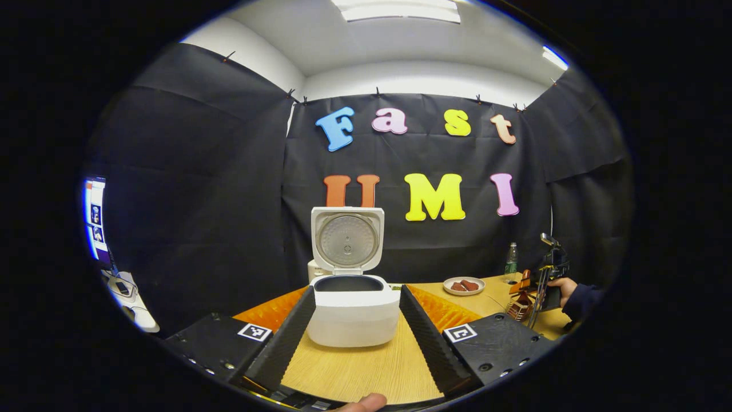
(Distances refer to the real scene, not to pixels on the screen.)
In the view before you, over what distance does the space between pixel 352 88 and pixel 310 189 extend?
3.512 ft

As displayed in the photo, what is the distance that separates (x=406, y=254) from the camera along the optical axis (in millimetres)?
920

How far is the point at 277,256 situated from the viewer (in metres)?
0.89

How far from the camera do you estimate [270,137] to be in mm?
902

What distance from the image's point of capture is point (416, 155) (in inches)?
39.52

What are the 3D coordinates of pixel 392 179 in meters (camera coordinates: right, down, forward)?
(0.149, -0.195, 0.996)

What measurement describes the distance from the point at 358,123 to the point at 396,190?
553mm

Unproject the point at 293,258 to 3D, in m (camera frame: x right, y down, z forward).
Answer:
(-0.408, 0.315, 0.951)

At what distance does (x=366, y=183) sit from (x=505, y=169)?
2.947 feet

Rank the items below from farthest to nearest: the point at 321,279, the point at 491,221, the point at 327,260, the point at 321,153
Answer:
1. the point at 321,153
2. the point at 491,221
3. the point at 327,260
4. the point at 321,279

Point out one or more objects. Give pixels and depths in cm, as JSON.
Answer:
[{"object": "lid-up white rice cooker", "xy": [351, 309], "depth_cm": 29.1}]

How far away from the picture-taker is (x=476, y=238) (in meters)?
0.86

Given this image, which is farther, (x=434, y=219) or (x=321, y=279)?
(x=434, y=219)

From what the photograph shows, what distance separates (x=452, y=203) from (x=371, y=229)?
592 mm

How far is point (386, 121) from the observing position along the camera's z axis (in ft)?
3.43

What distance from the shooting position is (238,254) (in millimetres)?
699

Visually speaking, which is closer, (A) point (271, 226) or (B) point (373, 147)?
(A) point (271, 226)

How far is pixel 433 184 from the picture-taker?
38.02 inches
